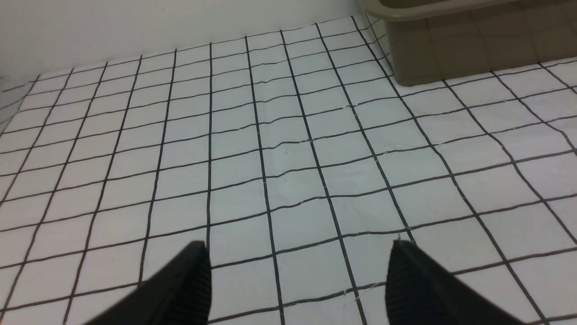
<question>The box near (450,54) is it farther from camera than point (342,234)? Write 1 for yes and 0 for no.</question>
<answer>1</answer>
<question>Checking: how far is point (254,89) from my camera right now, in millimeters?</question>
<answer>Maybe 461 millimeters.</answer>
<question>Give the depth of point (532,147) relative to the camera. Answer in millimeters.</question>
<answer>Close to 328 millimeters.</answer>
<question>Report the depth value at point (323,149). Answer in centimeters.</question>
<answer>That's 36.6 centimeters.</answer>
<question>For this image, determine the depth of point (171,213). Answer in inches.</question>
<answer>13.1 inches from the camera.</answer>
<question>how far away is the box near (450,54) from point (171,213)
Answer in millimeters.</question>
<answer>I'd say 295 millimeters.</answer>
